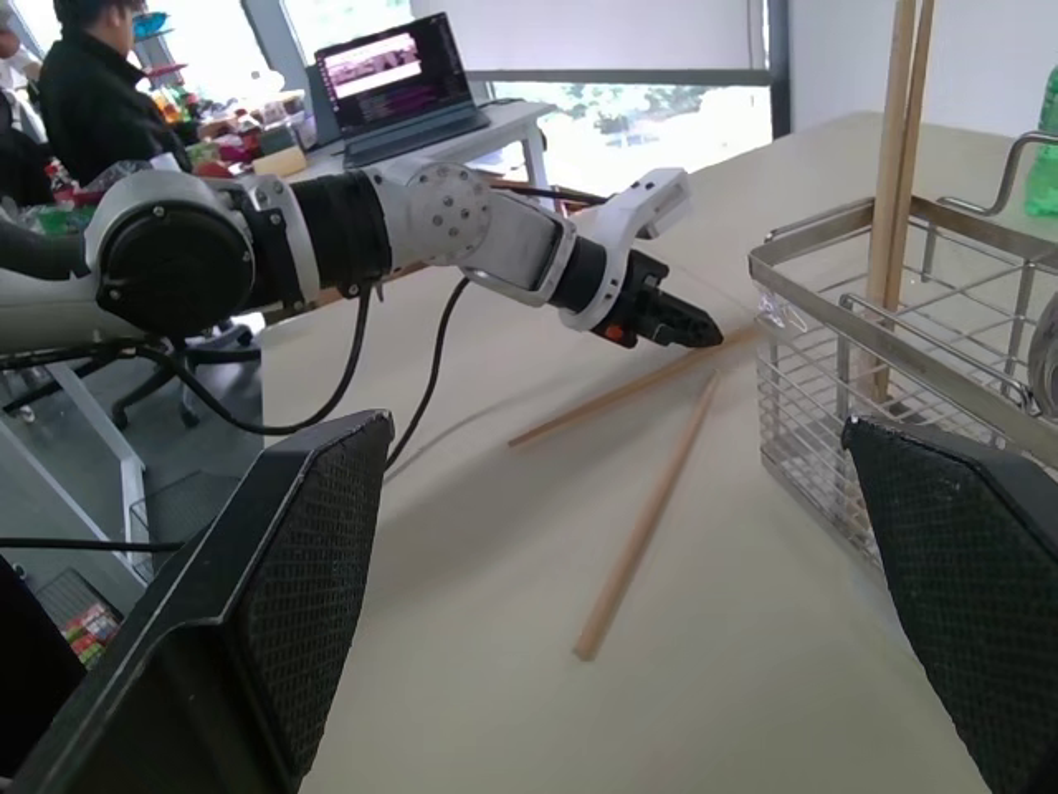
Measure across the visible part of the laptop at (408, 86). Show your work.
Physical size ~ 30.5 cm
Opposite edges: (334, 110), (463, 70)
Apparent size = sqrt((463 - 334)**2 + (110 - 70)**2) = 135 px
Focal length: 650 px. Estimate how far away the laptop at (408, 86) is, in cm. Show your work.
Depth = focal length * physical size / apparent size = 650 * 30.5 / 135 = 146.9 cm
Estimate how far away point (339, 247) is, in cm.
33.6
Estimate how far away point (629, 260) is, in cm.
42.3
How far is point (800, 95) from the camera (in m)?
1.091
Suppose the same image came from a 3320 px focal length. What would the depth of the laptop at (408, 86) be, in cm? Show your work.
Depth = focal length * physical size / apparent size = 3320 * 30.5 / 135 = 750.1 cm
